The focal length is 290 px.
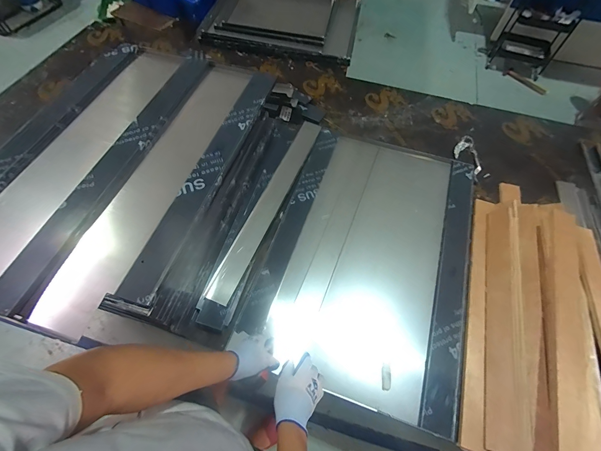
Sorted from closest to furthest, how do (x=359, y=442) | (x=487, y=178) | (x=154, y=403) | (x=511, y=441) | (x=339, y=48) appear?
(x=154, y=403) < (x=511, y=441) < (x=487, y=178) < (x=359, y=442) < (x=339, y=48)

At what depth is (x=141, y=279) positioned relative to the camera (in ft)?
1.907

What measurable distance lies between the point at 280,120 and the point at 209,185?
22.30 inches

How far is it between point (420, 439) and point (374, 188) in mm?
1086

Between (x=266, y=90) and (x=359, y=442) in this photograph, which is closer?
(x=266, y=90)

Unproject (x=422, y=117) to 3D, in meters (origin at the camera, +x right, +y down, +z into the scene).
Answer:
(0.490, -0.435, 1.183)

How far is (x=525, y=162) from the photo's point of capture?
1.068m

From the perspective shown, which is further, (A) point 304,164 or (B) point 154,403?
(A) point 304,164

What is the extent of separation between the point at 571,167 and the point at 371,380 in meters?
1.033

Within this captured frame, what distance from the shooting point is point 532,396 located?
2.165ft

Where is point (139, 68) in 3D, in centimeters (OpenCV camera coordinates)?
(-51.7, -50.4, 94.4)

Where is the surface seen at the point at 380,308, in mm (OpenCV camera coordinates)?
(228, 236, 834)

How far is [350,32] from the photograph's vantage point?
1479 millimetres

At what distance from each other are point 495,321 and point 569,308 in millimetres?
169

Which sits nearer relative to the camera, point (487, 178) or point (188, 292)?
point (188, 292)

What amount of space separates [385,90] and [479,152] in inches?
18.27

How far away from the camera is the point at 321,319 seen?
2.632 feet

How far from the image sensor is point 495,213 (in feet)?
2.965

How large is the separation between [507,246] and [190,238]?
2.760 ft

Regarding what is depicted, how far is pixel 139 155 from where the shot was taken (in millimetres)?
757

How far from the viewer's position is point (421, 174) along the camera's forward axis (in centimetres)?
102.9

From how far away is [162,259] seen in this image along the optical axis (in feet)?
1.946

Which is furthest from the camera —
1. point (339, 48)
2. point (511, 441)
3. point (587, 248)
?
point (339, 48)
